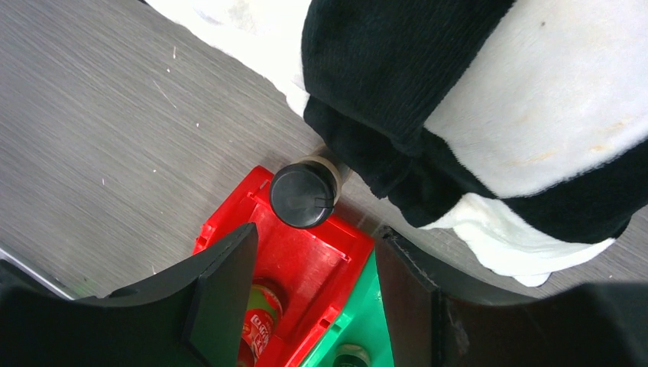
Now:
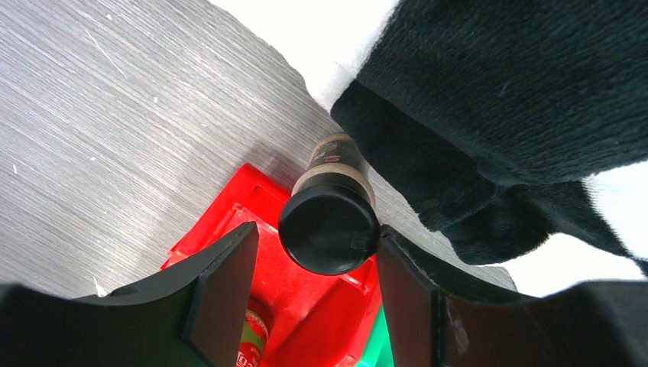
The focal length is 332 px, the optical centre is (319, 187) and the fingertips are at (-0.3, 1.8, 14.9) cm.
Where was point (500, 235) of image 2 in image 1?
[428, 199]
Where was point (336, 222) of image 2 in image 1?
[304, 188]
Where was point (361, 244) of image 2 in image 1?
[322, 203]
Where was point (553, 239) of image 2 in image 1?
[466, 198]
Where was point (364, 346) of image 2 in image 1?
[346, 299]
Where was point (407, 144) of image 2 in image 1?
[350, 134]
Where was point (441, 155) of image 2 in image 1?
[370, 139]
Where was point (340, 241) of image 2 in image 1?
[308, 202]
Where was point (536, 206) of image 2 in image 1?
[445, 172]
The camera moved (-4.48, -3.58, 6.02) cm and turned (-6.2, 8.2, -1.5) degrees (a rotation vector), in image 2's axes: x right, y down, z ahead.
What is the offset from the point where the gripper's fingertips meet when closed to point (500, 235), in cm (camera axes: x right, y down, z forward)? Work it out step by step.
Same point in image 1: (428, 199)
Lens distortion: small
With the camera's turn undone = (428, 199) rotated by (6.2, -8.2, 1.5) degrees = (378, 165)
Shift in x = 378 - 500 = -122 px
Pixels from centre = 378 - 319 = 59 px
Depth = (focal length * move right - pixels from centre * move ahead) / shift = (332 * (-4.48) - 59 * 6.02) / (-122) = (-1487.36 - 355.18) / (-122) = -1842.54 / (-122) = 15.1 cm
Right of the camera = (x - centre x) * depth / focal length = (500 - 319) * 15.1 / 332 = 8.2 cm
Down from the camera = (y - centre y) * depth / focal length = (235 - 187) * 15.1 / 332 = 2.2 cm
Offset = (right, down, depth) - fingertips = (8.2, 2.2, 15.1) - (-0.3, 1.8, 14.9) = (8.5, 0.4, 0.2) cm
If I closed now, would that point be between the fingertips? no
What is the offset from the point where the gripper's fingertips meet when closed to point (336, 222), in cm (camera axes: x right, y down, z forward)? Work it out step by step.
Same point in image 1: (304, 188)
Lens distortion: small
With the camera's turn undone = (304, 188) rotated by (6.2, -8.2, 1.5) degrees = (256, 151)
Shift in x = 256 - 336 = -80 px
Pixels from centre = 256 - 319 = -63 px
Depth = (focal length * move right - pixels from centre * move ahead) / shift = (332 * (-4.48) - (-63) * 6.02) / (-80) = (-1487.36 - (-379.26)) / (-80) = -1108.1 / (-80) = 13.9 cm
Right of the camera = (x - centre x) * depth / focal length = (336 - 319) * 13.9 / 332 = 0.7 cm
Down from the camera = (y - centre y) * depth / focal length = (222 - 187) * 13.9 / 332 = 1.5 cm
Offset = (right, down, depth) - fingertips = (0.7, 1.5, 13.9) - (-0.3, 1.8, 14.9) = (1.0, -0.3, -1.0) cm
If I closed now, would that point be between the fingertips? maybe
